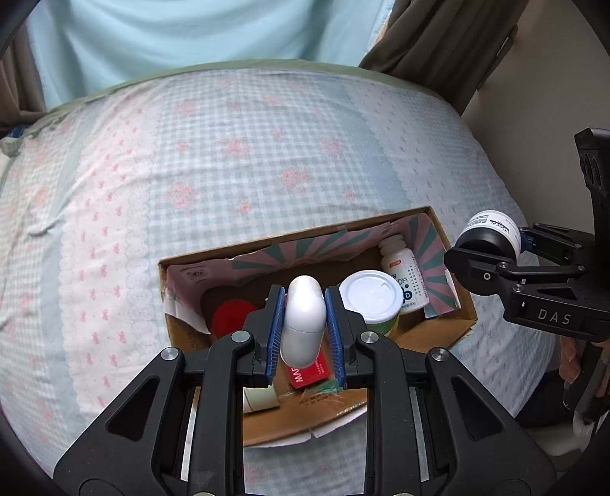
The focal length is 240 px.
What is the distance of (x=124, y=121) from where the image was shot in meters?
0.329

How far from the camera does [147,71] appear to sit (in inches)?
20.85

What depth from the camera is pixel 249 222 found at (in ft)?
1.019

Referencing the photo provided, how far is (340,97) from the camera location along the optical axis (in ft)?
1.561

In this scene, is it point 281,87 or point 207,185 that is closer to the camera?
point 207,185

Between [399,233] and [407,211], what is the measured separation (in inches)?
2.56

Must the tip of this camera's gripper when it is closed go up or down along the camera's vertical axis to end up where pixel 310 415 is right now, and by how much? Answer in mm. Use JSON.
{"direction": "down", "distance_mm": 124}

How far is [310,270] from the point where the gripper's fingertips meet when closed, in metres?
0.169

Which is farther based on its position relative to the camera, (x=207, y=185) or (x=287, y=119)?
(x=287, y=119)

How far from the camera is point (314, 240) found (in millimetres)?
234

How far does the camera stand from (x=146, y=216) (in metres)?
0.277

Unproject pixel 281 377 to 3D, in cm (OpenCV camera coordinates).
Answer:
(-2.9, 16.9, 24.0)

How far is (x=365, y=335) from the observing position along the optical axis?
0.250 ft

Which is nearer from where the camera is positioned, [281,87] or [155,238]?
[155,238]

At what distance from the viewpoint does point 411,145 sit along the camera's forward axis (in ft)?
1.533

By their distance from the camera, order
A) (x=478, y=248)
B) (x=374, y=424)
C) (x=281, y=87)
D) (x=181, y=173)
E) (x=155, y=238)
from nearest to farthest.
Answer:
(x=374, y=424), (x=478, y=248), (x=155, y=238), (x=181, y=173), (x=281, y=87)

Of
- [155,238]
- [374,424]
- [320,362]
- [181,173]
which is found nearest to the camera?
[374,424]

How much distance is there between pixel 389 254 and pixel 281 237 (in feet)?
0.541

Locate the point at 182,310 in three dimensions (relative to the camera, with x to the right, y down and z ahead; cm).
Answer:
(-11.2, 6.9, 18.5)

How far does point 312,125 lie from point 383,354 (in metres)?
0.428

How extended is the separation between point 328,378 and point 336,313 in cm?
18.8

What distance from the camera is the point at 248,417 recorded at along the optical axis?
6.89 inches

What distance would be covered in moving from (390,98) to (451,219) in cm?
36.4

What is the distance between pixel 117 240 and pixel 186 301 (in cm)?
16.6

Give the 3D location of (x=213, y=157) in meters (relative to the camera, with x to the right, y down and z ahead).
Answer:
(-0.147, -0.121, 0.339)

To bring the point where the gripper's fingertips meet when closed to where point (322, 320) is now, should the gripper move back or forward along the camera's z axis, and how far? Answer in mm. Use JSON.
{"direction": "back", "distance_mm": 30}

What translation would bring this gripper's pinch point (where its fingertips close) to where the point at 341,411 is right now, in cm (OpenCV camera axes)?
(3.1, 11.7, 2.6)
